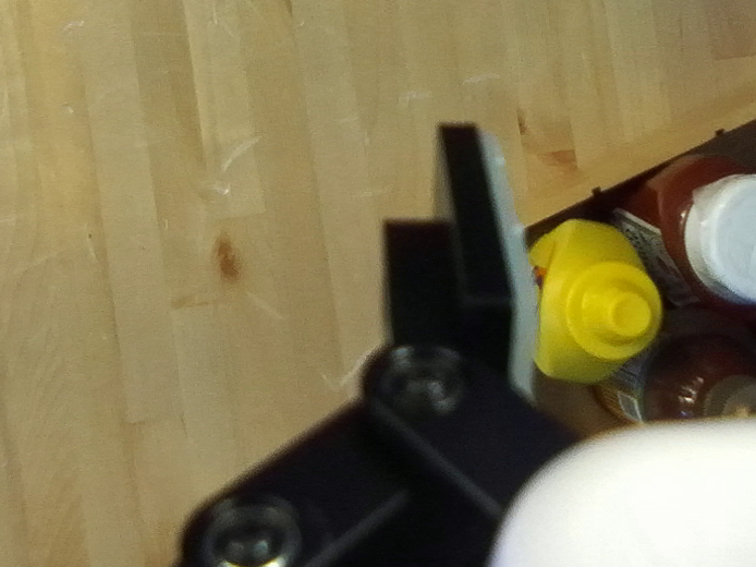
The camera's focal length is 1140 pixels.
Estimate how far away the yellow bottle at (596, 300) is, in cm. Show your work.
Physical size ≈ 6.7 cm
Edges: (592, 221), (601, 379)
Apparent size = √((601 − 592)² + (379 − 221)²) = 158 px
Distance = focal length × physical size / apparent size = 1140 × 6.7 / 158 = 48.3 cm
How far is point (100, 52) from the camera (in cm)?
59.6
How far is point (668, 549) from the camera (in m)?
0.082
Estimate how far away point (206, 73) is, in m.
0.600
